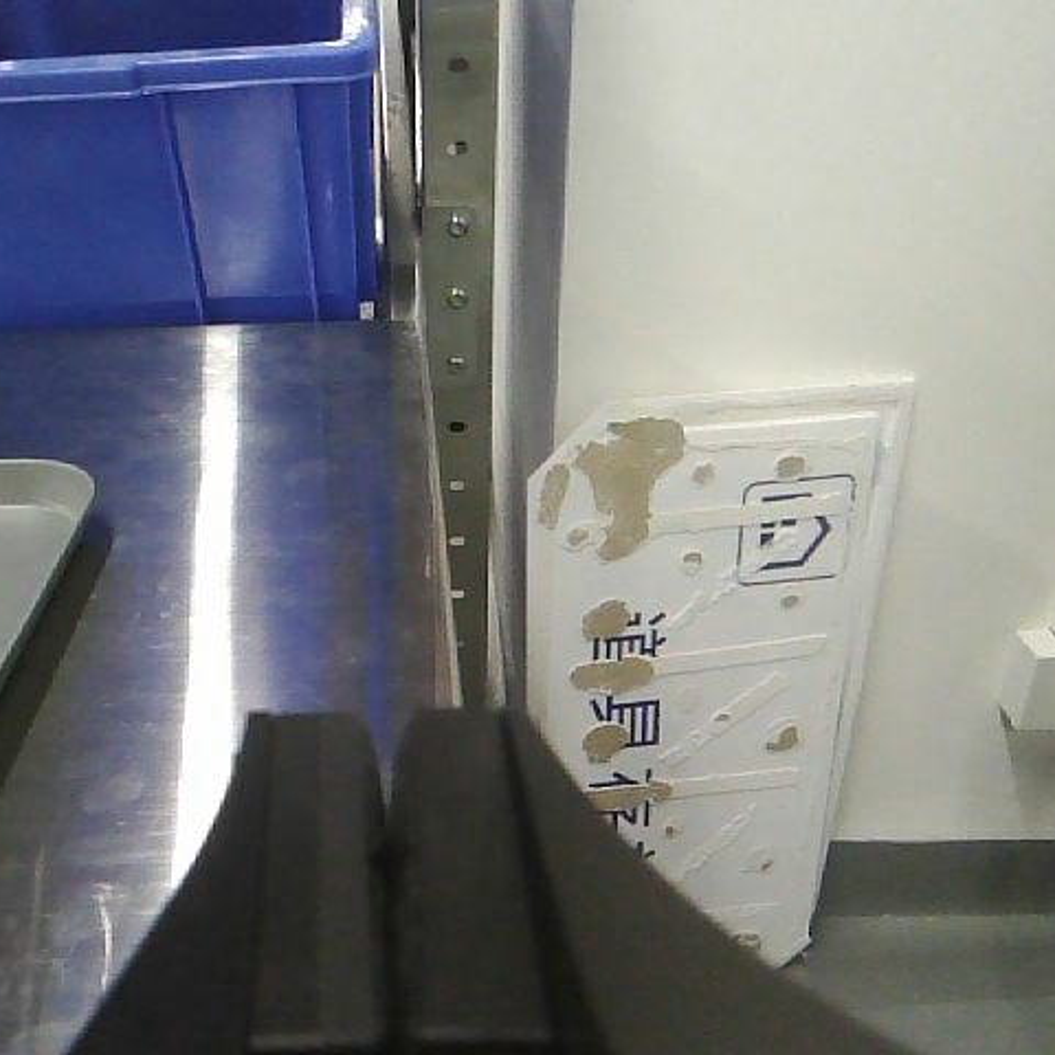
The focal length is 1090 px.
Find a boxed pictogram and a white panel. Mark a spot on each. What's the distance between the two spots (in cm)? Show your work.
Boxed pictogram: pixel (787, 532), depth: about 87.7 cm
White panel: pixel (715, 658), depth: about 91.7 cm
Difference in the image plane: about 11.6 cm
Depth difference = 91.7 - 87.7 = 4.0 cm
Total distance = sqrt(difference in the image plane^2 + depth difference^2) = sqrt(11.6^2 + 4.0^2) = 12.3 cm
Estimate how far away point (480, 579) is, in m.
0.843
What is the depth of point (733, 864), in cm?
100.7
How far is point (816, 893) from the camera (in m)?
1.032
